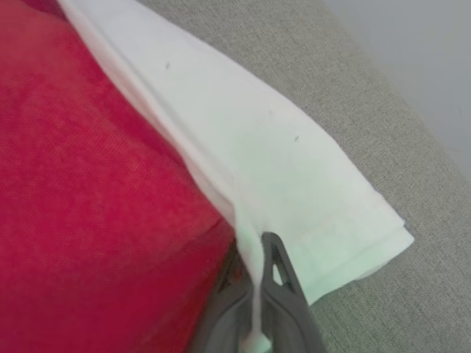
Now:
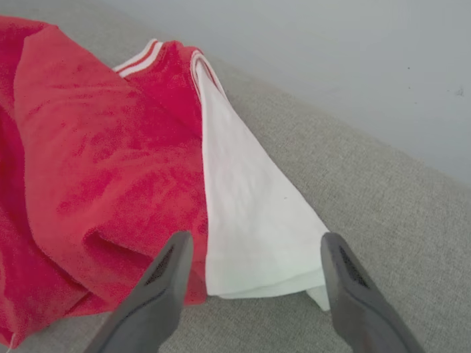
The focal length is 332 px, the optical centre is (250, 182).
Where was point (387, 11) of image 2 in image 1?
out of view
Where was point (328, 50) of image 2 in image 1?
[466, 107]
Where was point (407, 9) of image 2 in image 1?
out of view
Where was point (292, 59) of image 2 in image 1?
[416, 95]
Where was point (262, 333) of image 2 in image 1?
out of view
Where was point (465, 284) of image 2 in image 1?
out of view
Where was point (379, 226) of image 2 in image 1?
out of view
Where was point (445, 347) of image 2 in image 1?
out of view
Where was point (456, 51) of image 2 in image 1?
out of view
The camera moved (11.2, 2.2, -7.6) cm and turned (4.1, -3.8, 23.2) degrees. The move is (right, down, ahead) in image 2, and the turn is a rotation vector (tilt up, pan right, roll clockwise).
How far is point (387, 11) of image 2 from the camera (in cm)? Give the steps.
In image 1: out of view, so can't triangulate
Depth by eye: about 35.7 cm
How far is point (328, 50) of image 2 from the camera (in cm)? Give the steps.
In image 1: (466, 107)
Lens distortion: small
With the camera's turn undone = (466, 107) rotated by (-4.1, 3.8, -23.2) degrees = (449, 44)
Disparity in x = 449 - 328 = 121 px
Pixels from centre = 449 - 250 = 199 px
Depth = (focal length * move right - pixels from centre * move ahead) / disparity = (332 * 11.2 - 199 * (-7.6)) / 121 = (3718.4 - (-1512.4)) / 121 = 5230.8 / 121 = 43.2 cm
